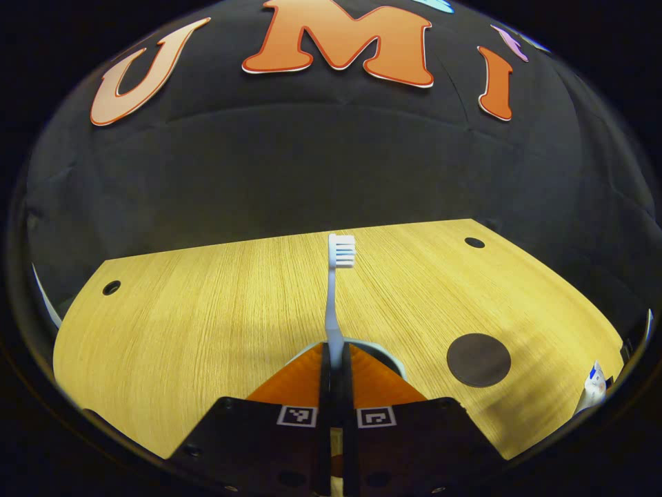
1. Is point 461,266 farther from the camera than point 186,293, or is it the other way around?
Point 461,266.
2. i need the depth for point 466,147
About 43.2 cm.
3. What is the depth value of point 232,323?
About 26.9 cm.
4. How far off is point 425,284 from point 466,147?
About 41.9 cm.
